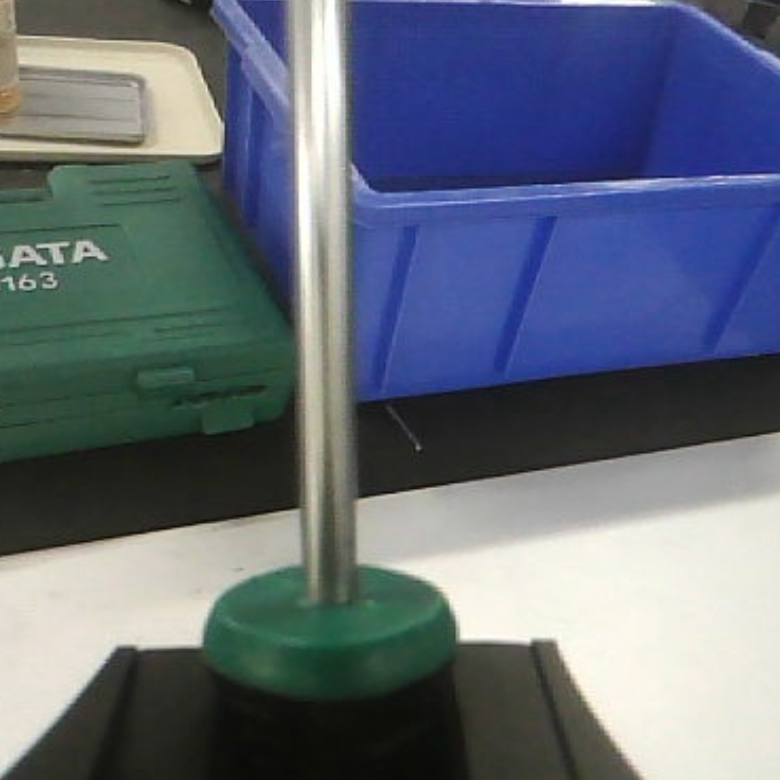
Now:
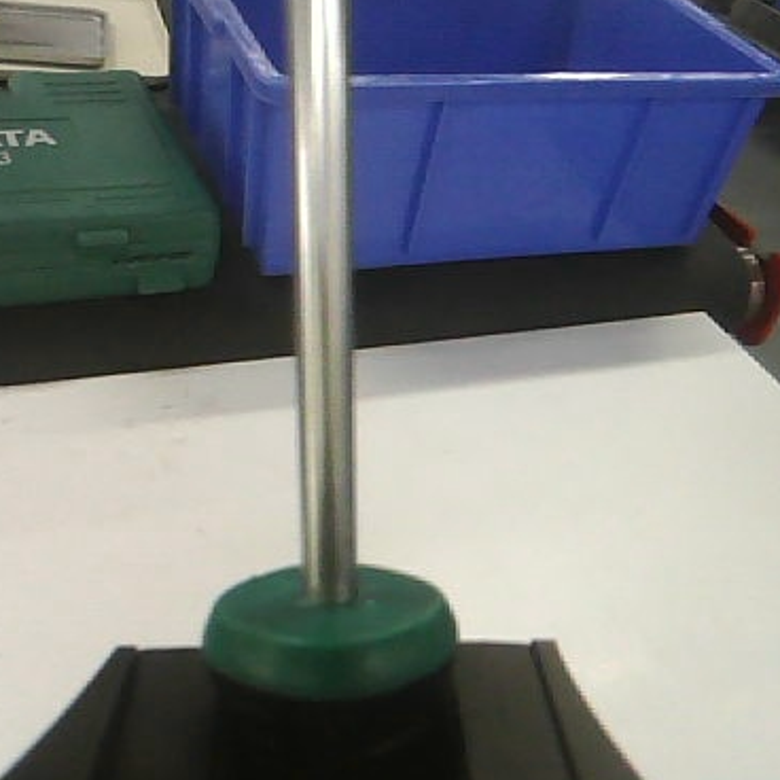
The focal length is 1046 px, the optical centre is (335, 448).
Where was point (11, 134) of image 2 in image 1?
[55, 248]
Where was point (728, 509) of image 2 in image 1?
out of view
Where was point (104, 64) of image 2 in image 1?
[147, 141]
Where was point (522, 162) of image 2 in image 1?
[636, 272]
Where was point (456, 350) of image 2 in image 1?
[558, 482]
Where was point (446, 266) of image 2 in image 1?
[542, 382]
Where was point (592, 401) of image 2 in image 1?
[718, 545]
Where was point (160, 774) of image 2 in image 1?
on the gripper
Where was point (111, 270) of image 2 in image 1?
[173, 410]
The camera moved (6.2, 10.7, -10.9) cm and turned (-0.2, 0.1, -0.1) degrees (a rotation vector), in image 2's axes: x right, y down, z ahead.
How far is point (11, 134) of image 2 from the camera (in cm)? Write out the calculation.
Same point in image 1: (55, 248)
Lens distortion: small
With the camera's turn undone = (55, 248) rotated by (0.2, -0.1, 0.1) degrees = (53, 244)
Shift in y = 244 − 134 = 110 px
Pixels from centre = 244 − 448 = -204 px
Depth = (focal length × move down − pixels from centre × move ahead) / shift = (1046 × 10.7 − (-204) × (-10.9)) / 110 = (11192.2 − 2223.6) / 110 = 8968.6 / 110 = 81.5 cm
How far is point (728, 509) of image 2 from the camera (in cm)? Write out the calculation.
Same point in image 1: out of view, so can't triangulate
Depth by eye ≈ 79.3 cm
